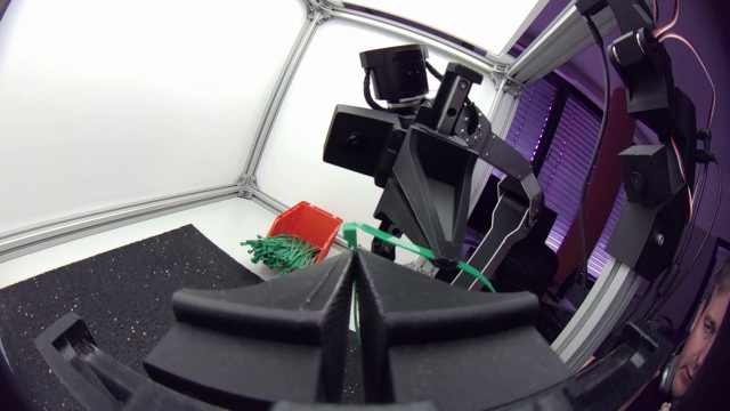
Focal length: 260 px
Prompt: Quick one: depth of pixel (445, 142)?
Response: ~15.0 centimeters

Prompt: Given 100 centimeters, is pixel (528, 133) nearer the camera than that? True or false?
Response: false

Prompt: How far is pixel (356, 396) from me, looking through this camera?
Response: ~32.9 centimeters

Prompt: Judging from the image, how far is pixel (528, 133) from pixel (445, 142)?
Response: ~264.4 centimeters

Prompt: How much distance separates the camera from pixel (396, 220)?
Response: ~14.6 centimeters

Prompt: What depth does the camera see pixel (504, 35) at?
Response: ~51.0 centimeters

